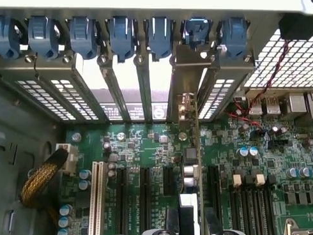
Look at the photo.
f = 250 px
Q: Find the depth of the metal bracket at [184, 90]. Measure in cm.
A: 17.3 cm from the camera.
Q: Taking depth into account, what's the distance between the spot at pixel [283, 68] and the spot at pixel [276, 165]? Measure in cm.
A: They're about 9.8 cm apart.
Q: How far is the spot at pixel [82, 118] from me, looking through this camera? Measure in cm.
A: 22.7 cm, roughly.
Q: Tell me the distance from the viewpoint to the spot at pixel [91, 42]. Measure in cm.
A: That's 13.2 cm.
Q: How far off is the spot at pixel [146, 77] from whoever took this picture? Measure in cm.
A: About 15.5 cm from the camera.
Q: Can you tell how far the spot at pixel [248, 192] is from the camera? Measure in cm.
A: I'd say 22.0 cm.
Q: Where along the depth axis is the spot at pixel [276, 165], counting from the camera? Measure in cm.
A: Its depth is about 23.2 cm.
